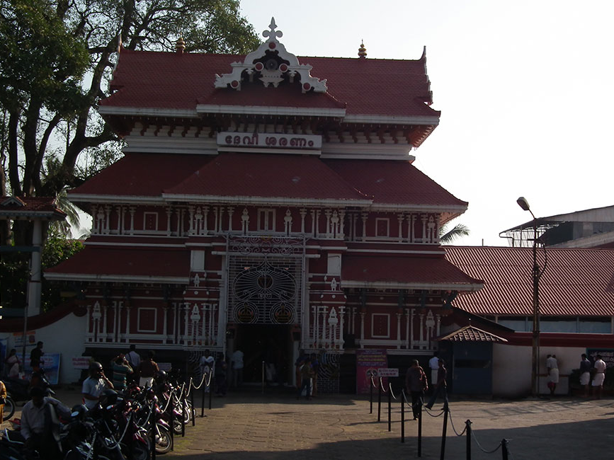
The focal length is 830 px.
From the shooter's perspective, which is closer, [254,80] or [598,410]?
[598,410]

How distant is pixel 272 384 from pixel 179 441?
11759 mm

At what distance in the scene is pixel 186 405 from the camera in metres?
18.1

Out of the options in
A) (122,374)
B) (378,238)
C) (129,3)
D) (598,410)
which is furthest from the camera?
(129,3)

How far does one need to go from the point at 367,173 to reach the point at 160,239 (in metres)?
7.51

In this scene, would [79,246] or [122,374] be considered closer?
[122,374]

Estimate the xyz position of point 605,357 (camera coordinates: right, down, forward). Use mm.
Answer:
(9851, 4214, 27346)

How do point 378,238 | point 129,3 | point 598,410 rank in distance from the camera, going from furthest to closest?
point 129,3, point 378,238, point 598,410

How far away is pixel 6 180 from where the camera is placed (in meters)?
37.6

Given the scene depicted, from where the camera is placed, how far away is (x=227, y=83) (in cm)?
2843

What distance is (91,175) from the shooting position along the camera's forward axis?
122ft

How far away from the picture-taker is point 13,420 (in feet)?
44.8

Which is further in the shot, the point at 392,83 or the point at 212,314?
the point at 392,83

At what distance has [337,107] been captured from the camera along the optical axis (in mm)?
27935

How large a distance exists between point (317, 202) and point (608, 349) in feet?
35.5

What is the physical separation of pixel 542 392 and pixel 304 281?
343 inches

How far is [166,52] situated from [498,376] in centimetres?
1742

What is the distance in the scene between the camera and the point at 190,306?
1041 inches

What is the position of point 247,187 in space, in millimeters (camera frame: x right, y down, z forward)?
(-1898, -1345, 26506)

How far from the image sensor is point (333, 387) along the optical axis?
26.4 meters

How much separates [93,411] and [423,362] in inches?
633

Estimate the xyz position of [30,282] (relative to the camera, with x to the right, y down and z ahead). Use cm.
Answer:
(-943, 180, 2831)

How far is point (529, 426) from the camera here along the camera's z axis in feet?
63.4
